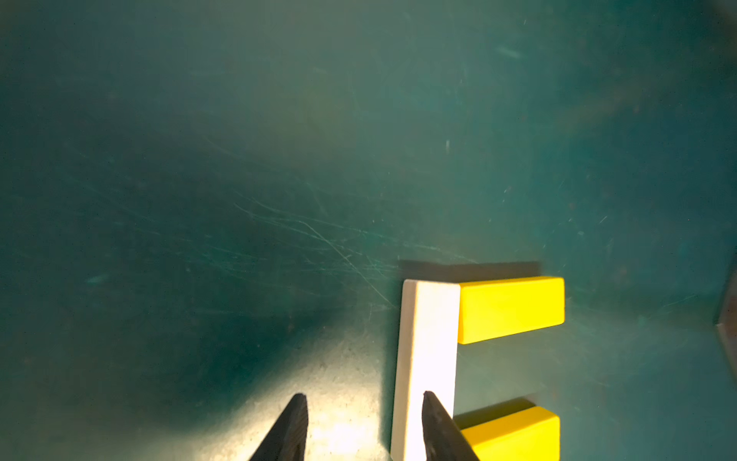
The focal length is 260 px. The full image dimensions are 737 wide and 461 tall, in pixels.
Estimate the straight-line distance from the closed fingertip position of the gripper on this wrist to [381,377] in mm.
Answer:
38

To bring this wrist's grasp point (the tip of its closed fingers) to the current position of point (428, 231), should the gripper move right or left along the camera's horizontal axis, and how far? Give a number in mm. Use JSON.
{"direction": "right", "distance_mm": 34}

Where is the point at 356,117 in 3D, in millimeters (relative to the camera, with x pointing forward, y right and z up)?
(124, -4, 54)

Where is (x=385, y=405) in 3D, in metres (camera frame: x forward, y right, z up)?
(0.130, 0.010, -0.079)

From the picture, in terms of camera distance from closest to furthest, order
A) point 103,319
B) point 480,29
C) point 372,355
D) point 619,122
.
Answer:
point 103,319 < point 372,355 < point 480,29 < point 619,122

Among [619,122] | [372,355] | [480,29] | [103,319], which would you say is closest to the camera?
[103,319]

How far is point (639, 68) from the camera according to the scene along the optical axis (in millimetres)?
228

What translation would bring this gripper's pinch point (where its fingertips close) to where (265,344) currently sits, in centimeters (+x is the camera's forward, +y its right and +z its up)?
(1.3, -4.2, 0.9)

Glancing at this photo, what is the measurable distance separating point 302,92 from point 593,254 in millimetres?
236

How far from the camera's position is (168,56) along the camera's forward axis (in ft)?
0.311

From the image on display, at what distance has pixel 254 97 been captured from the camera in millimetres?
106

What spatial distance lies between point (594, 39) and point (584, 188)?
10.9cm

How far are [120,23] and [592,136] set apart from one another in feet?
0.931

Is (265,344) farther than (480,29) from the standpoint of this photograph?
No

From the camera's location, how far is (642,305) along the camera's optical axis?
0.763 ft

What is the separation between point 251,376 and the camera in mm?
106

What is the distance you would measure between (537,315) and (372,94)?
15.2cm

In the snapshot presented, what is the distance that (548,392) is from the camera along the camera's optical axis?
18.1 centimetres

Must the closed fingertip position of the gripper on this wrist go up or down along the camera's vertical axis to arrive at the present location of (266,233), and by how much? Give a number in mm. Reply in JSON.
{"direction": "up", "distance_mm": 52}

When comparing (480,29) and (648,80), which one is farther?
(648,80)

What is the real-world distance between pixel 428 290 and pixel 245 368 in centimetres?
8.5

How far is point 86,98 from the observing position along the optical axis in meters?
0.086

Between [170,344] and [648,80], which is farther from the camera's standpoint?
[648,80]

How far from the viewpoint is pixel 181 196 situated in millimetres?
96

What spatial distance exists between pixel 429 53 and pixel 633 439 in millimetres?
344

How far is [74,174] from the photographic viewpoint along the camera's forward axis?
85 millimetres

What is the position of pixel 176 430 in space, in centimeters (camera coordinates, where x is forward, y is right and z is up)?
(9.6, -7.1, -6.7)
